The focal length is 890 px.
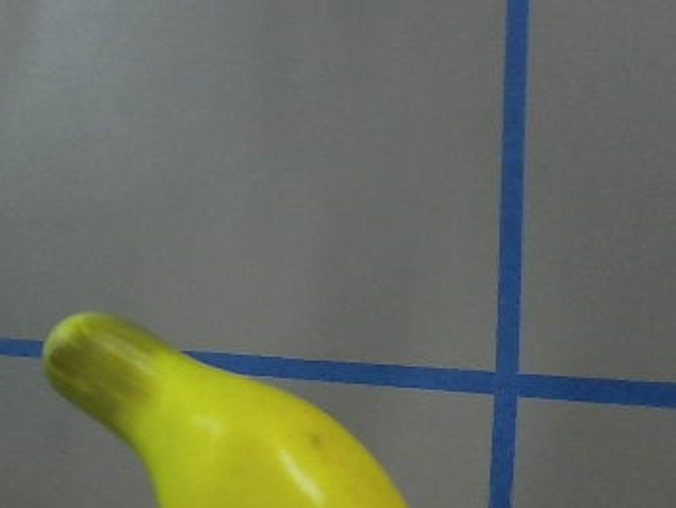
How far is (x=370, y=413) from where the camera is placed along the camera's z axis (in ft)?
1.358

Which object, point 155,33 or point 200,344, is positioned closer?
point 200,344

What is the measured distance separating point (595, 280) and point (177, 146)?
237 millimetres

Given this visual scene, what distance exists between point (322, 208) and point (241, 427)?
31.1 cm

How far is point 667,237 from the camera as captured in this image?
1.223ft

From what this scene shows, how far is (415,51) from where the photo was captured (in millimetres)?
439

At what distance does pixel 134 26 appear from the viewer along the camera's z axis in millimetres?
526

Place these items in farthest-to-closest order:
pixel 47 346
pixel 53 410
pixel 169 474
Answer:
1. pixel 53 410
2. pixel 47 346
3. pixel 169 474

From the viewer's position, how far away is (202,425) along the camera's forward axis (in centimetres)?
14.2

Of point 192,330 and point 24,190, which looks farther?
point 24,190

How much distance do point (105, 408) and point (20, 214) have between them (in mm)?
425

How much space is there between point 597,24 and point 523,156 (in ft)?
0.211

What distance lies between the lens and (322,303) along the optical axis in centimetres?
43.6

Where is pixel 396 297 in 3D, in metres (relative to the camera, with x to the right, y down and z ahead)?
(0.027, 0.020, 0.419)

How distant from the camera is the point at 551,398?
1.247ft

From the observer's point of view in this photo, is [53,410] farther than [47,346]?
Yes

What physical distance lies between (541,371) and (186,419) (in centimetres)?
26.5

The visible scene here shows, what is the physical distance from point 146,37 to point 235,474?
0.428 metres

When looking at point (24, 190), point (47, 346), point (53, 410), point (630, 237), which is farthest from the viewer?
point (24, 190)

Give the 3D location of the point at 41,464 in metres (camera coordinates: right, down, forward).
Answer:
(-0.169, 0.120, 0.496)

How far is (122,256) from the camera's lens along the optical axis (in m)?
0.497

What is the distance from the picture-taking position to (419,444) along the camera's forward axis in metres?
0.401

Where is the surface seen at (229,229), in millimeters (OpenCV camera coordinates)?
(-57, -13, 467)
